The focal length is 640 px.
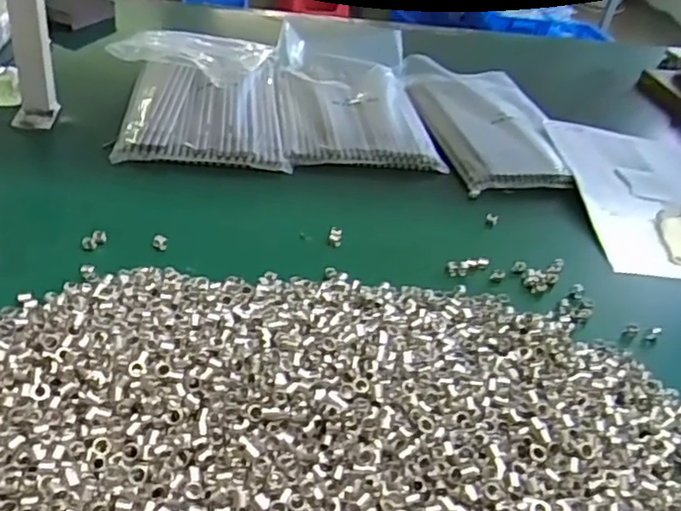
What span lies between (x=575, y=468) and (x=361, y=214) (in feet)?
1.071

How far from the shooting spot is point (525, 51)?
156.0cm

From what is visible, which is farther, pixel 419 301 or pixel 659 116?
pixel 659 116

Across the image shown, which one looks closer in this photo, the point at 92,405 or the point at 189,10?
the point at 92,405

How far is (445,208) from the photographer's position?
69.0 centimetres

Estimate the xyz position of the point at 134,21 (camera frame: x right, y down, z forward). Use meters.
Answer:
(-0.341, -0.387, 1.051)

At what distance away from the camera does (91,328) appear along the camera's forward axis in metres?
0.429

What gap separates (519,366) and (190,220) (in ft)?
1.052

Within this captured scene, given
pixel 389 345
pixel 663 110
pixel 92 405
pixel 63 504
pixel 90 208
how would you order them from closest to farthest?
pixel 63 504 → pixel 92 405 → pixel 389 345 → pixel 90 208 → pixel 663 110

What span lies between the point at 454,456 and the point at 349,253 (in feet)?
0.796

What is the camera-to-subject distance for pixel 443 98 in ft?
2.815

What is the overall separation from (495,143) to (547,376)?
0.389 meters

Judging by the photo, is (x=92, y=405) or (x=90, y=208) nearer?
(x=92, y=405)

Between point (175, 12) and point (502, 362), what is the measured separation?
882 millimetres

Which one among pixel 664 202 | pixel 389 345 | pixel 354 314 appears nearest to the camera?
pixel 389 345

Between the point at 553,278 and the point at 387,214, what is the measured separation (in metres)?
0.173

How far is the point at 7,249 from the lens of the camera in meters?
0.520

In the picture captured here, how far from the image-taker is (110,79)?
0.827m

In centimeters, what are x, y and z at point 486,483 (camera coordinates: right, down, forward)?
(8.6, 13.5, 38.1)

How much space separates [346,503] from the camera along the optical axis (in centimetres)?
36.3

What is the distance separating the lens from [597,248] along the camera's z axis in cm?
67.8

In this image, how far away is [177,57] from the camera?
84.0cm

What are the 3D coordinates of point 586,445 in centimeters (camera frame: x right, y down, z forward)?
(15.6, 12.1, 41.0)
